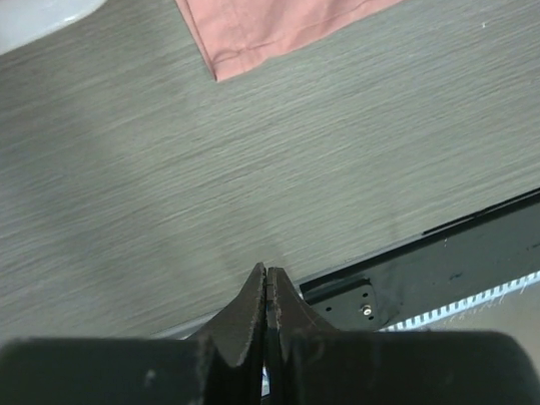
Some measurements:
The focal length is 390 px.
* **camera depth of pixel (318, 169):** 32 cm
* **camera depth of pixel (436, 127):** 32 cm
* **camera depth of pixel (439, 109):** 31 cm
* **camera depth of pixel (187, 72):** 26 cm
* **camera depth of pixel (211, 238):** 34 cm
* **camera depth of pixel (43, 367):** 3 cm
